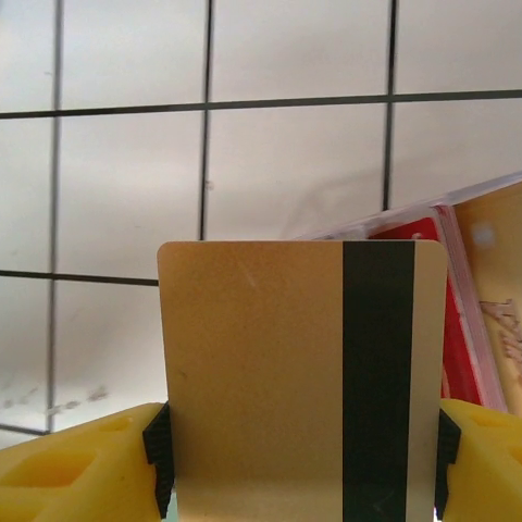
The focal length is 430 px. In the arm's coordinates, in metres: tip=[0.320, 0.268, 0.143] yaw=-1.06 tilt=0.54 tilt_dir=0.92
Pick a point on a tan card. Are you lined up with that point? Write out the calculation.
Tan card: at (252, 370)
Spot straight below the gripper: (299, 424)
Error right in the picture ≈ -0.006 m
Error up in the picture ≈ 0.015 m
Picture right, in the arm's axes = (cos(yaw), sin(yaw)) = (cos(-1.06), sin(-1.06)) = (0.489, -0.872)
Picture up, in the arm's axes = (-sin(yaw), cos(yaw)) = (0.872, 0.489)
Move = error right · picture right + error up · picture up = -0.006 · (0.489, -0.872) + 0.015 · (0.872, 0.489) = (0.010, 0.013) m
New position = tip + move = (0.320, 0.268) + (0.010, 0.013) = (0.330, 0.281) m
Distance to move = √(0.010² + 0.013²) = 0.016 m
Lined up (within 0.02 m)? 0.016 < 0.02, so yes
